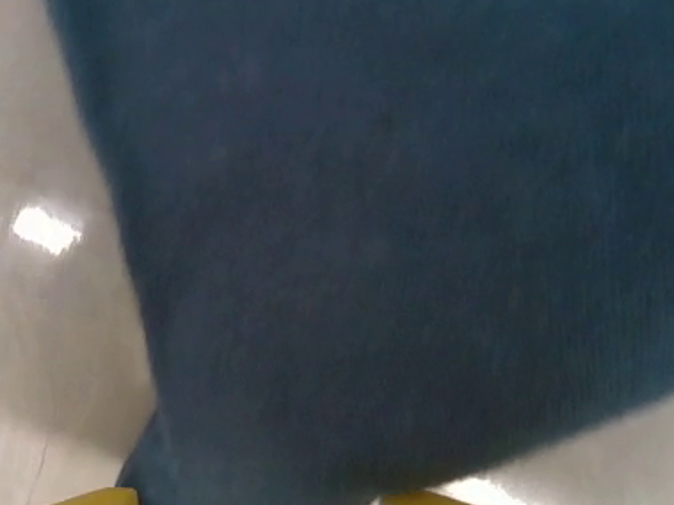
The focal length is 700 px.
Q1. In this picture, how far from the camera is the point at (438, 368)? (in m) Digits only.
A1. 0.089

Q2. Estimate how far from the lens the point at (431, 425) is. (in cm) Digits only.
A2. 9.1

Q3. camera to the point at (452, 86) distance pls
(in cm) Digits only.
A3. 7.8

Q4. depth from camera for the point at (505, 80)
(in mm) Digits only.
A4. 77

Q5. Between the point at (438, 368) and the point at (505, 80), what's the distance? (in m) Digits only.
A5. 0.035

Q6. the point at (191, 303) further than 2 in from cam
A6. yes

